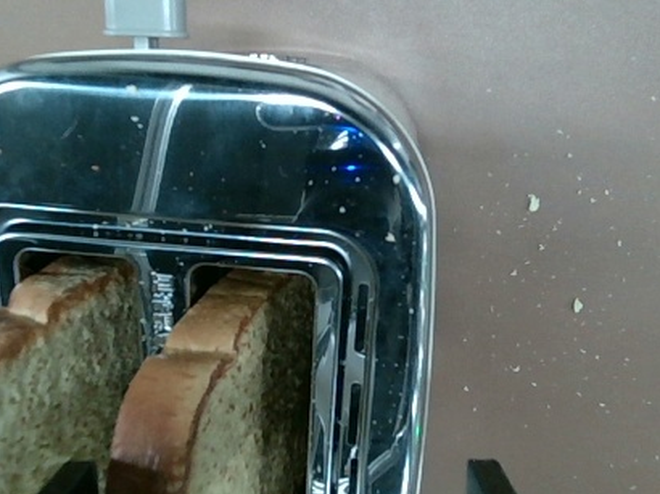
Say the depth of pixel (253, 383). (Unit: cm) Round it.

Estimated at 18 cm.

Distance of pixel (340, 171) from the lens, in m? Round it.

Somewhere near 0.16 m.

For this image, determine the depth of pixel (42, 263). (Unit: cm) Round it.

Depth: 19 cm.

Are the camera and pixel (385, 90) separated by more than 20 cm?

Yes

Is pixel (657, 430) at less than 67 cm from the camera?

Yes

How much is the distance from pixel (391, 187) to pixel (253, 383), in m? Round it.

Looks like 0.07 m.

